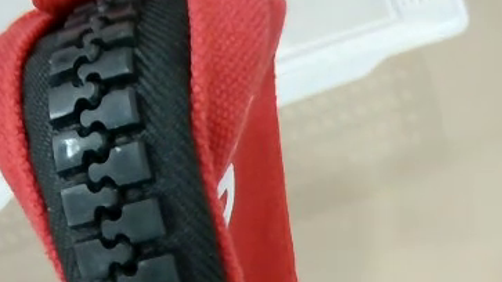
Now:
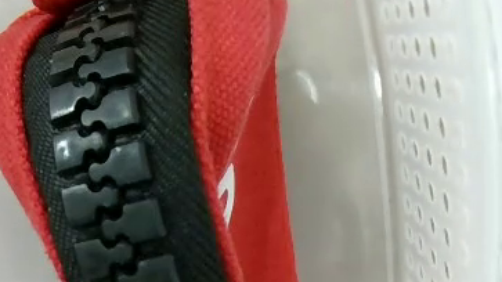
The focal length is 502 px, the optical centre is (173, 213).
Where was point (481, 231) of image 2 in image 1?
out of view
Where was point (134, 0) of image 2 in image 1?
on the gripper
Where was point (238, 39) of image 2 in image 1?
on the gripper
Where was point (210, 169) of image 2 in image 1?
on the gripper
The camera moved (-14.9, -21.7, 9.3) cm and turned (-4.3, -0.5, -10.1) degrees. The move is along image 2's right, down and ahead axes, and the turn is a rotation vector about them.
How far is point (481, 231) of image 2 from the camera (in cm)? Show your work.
Match in image 1: out of view, so can't triangulate
Depth by eye ~ 12.1 cm
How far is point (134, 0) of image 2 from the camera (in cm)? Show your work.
Match in image 1: it moves with the camera, so can't triangulate
Depth by eye ~ 7.4 cm
